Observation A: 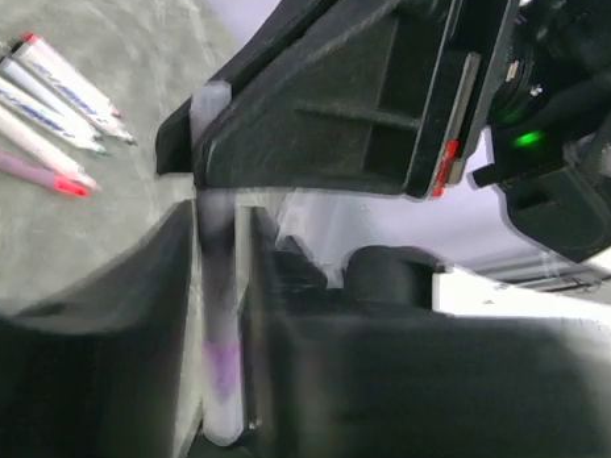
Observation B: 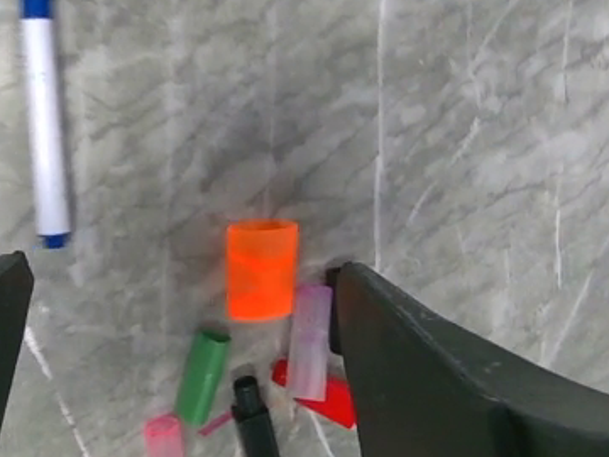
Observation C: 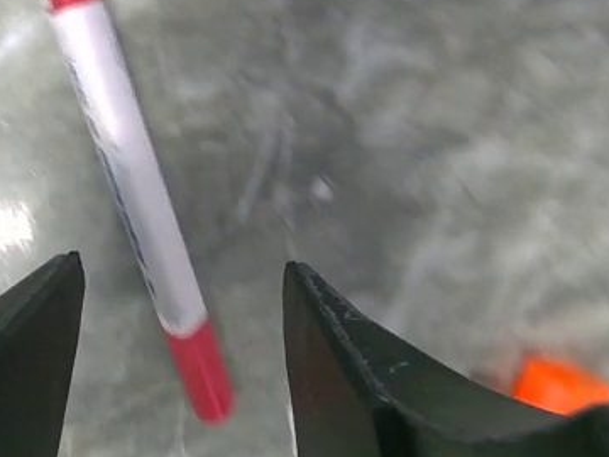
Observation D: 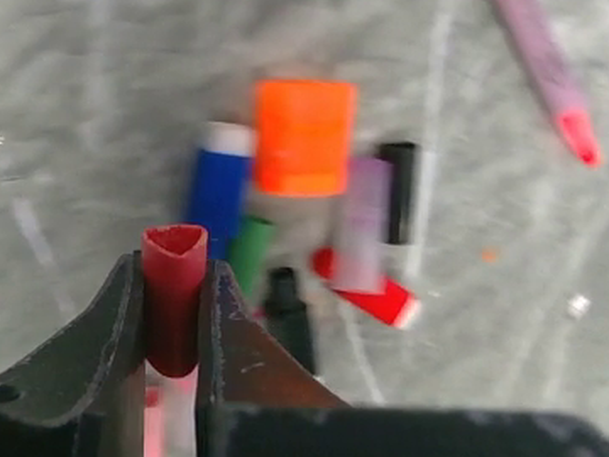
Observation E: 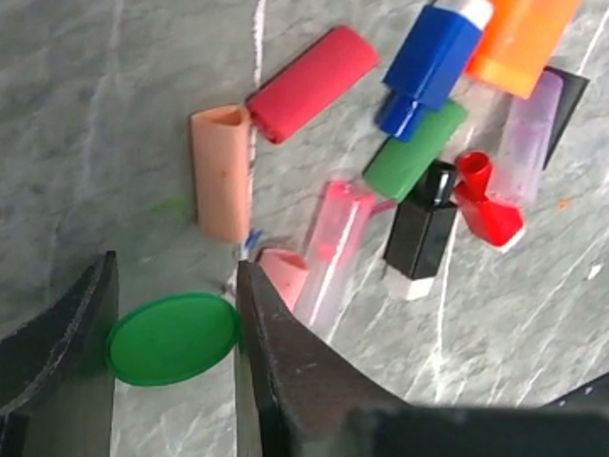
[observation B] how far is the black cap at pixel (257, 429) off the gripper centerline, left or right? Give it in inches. That's 0.9 in right.
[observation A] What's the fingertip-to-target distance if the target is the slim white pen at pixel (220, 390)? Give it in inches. The fingertips are 2.2 in from the slim white pen at pixel (220, 390).
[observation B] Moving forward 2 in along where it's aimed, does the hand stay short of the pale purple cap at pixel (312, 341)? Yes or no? no
